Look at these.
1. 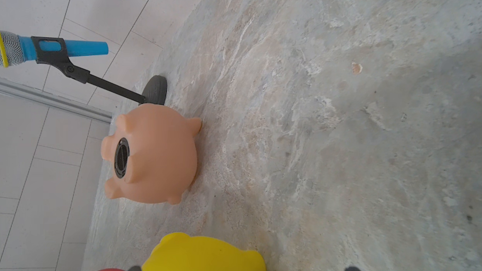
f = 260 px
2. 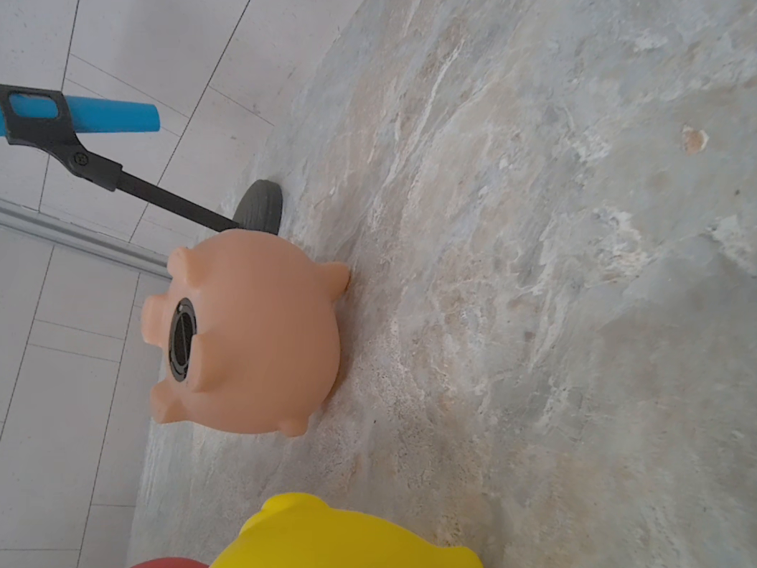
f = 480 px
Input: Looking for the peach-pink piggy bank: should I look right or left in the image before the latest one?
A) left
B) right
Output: A
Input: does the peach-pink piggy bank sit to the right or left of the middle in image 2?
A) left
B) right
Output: A
